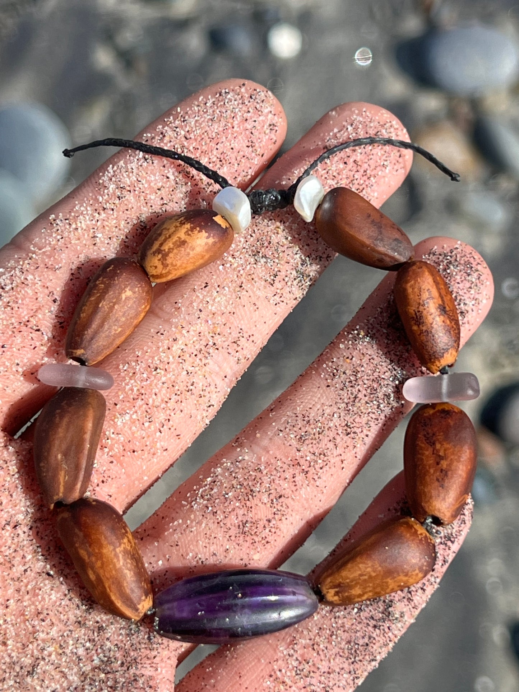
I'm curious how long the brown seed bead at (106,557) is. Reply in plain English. The span of the brown seed bead at (106,557) along its longest direction is 1.9cm.
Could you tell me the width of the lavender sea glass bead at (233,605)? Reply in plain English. The lavender sea glass bead at (233,605) is roughly 1.0cm across.
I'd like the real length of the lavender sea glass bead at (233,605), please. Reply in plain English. Tip to tip, the lavender sea glass bead at (233,605) measures about 2.4cm.
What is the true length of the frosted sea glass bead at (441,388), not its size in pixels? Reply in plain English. The physical length of the frosted sea glass bead at (441,388) comes to roughly 1.2cm.
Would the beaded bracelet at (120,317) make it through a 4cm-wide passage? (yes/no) No
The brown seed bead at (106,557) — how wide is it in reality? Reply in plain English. Width-wise, the brown seed bead at (106,557) comes in at 0.9cm.
